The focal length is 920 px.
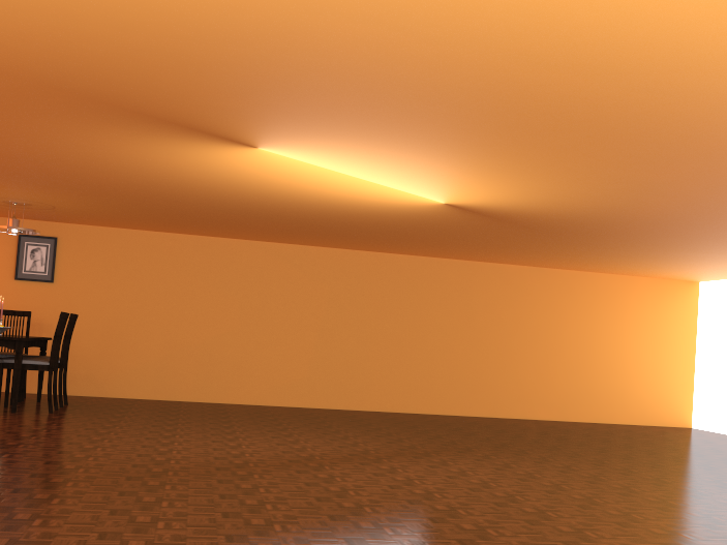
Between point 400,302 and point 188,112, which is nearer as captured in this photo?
point 188,112

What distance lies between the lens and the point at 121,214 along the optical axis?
27.4ft

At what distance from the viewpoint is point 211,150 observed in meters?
5.15

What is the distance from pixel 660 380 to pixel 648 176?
6.13m

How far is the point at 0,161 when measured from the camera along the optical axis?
6.07m

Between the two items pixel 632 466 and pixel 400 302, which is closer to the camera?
pixel 632 466

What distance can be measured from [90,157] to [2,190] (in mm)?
2107

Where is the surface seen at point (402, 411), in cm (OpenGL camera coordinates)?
(43, -150, -988)

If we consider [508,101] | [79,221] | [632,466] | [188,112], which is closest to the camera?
[508,101]

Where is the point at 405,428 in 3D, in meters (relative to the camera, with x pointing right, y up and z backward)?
(0.37, -1.36, -7.95)

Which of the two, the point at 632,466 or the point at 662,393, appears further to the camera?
the point at 662,393

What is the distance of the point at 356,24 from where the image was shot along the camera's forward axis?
2.95 metres

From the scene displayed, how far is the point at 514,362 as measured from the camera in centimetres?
1013

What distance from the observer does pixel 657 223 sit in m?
6.50

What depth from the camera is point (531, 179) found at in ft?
17.2

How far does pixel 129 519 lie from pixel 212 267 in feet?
20.8

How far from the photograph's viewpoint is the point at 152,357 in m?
9.46

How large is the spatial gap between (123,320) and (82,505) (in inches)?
235

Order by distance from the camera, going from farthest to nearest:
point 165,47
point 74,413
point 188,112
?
point 74,413 > point 188,112 > point 165,47

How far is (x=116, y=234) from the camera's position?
9474mm

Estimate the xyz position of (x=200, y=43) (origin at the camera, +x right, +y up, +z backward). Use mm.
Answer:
(-571, 801, -3288)

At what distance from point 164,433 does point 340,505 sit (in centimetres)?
270

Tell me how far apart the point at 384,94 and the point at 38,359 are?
15.4 ft
